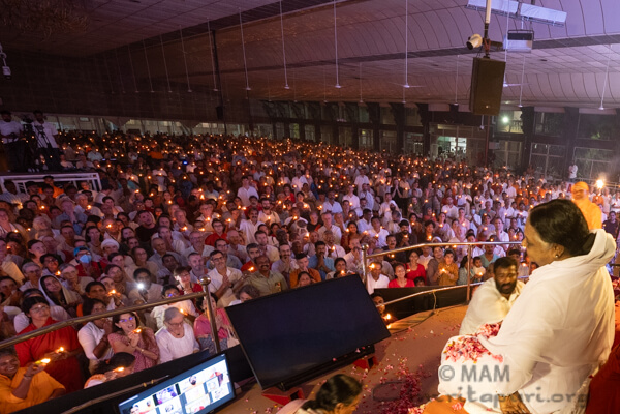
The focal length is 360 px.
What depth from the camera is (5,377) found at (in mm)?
2580

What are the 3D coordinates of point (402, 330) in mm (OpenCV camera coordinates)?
(792, 1057, 3105)

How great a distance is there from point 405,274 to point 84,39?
46.2 ft

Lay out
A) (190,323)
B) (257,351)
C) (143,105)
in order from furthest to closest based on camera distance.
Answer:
1. (143,105)
2. (190,323)
3. (257,351)

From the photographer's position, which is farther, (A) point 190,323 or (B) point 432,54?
(B) point 432,54

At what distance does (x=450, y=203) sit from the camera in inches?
344

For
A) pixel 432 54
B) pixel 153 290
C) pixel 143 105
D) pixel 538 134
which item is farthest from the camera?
pixel 143 105

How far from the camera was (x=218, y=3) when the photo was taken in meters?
7.81

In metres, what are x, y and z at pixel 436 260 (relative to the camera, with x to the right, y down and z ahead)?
(1.88, 0.79, 5.39)

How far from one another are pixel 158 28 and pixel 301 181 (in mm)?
6072

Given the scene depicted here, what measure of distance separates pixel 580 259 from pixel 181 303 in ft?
11.8

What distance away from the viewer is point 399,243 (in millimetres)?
6660

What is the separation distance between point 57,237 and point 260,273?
3.29m

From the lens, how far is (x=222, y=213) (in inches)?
283

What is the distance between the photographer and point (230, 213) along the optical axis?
6895mm

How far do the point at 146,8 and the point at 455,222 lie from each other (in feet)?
27.5

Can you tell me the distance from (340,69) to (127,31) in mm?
7302

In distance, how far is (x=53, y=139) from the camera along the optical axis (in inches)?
355

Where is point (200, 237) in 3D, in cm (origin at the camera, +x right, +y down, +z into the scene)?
(-162, 45, 538)

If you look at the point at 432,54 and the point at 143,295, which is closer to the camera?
the point at 143,295

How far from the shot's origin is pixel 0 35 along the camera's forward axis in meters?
12.1

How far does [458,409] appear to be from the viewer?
6.79ft

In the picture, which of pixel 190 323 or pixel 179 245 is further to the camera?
pixel 179 245
